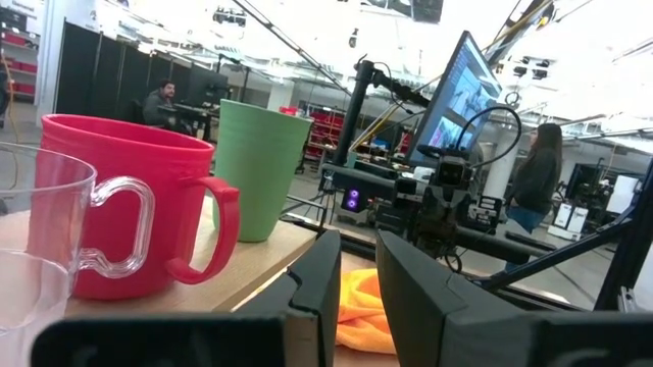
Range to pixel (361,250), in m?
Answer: Approximately 0.859 m.
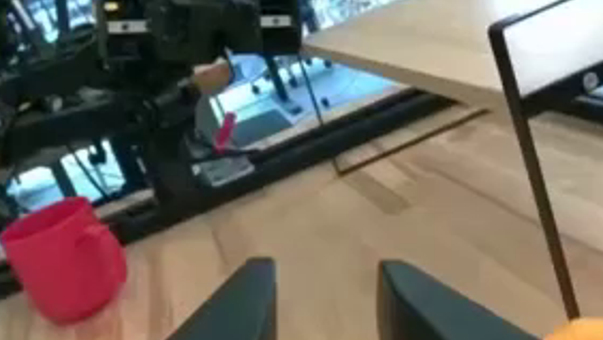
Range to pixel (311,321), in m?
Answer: Approximately 0.488 m.
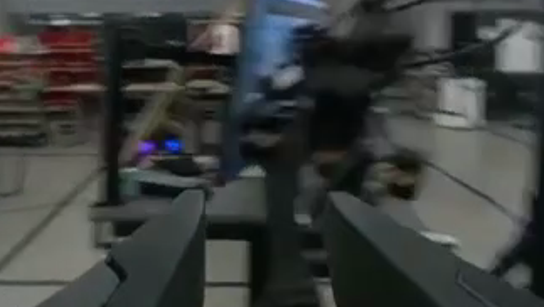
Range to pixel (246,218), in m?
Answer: Approximately 0.803 m.
